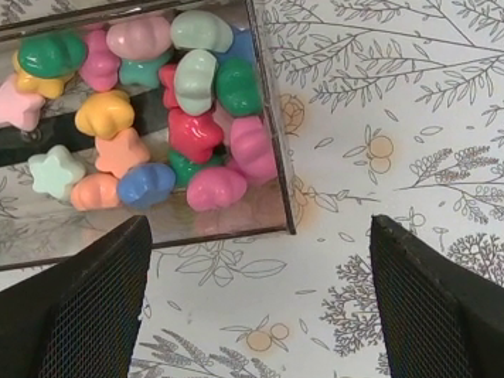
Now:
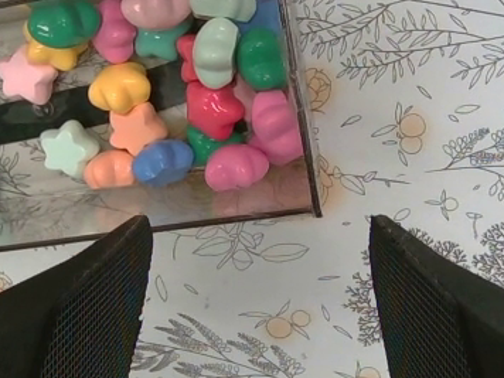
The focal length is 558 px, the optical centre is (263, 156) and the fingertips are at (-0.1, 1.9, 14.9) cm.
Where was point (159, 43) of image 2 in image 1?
[142, 72]
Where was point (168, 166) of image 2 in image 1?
[151, 188]
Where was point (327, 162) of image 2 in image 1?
[302, 182]
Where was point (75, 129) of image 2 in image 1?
[62, 154]
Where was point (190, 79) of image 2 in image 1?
[171, 106]
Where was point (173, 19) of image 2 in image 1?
[155, 50]
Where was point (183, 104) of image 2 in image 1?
[165, 129]
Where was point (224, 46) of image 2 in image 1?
[203, 75]
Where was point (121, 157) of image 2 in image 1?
[106, 180]
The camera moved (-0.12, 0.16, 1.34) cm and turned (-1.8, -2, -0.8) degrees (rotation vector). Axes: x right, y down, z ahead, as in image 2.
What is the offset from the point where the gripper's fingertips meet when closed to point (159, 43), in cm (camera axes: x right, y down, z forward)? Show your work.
Match in image 1: (142, 72)
Lens distortion: small, but there's too little parallax to triangulate reliably
Depth ≈ 20.8 cm
Right of the camera = (x − centre x) × depth ÷ focal length = (159 − 263) × 20.8 ÷ 558 = -3.9 cm
Down from the camera = (y − centre y) × depth ÷ focal length = (43 − 156) × 20.8 ÷ 558 = -4.2 cm
From the fingertips = (right, down, depth) − fingertips = (-3.9, -4.2, 20.8) − (-0.1, 1.9, 14.9) = (-3.8, -6.1, 5.9) cm
Between the fingers? no
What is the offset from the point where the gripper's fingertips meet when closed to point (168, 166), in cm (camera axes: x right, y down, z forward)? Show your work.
Match in image 1: (151, 188)
Lens distortion: small
Corrected for the turn = (151, 188) rotated by (1.8, 2, 0.8) degrees = (171, 169)
Shift in x = 171 − 168 = 3 px, too small to triangulate
Depth ≈ 20.8 cm
Right of the camera = (x − centre x) × depth ÷ focal length = (168 − 263) × 20.8 ÷ 558 = -3.5 cm
Down from the camera = (y − centre y) × depth ÷ focal length = (166 − 156) × 20.8 ÷ 558 = 0.4 cm
From the fingertips = (right, down, depth) − fingertips = (-3.5, 0.4, 20.8) − (-0.1, 1.9, 14.9) = (-3.4, -1.5, 5.9) cm
Between the fingers? no
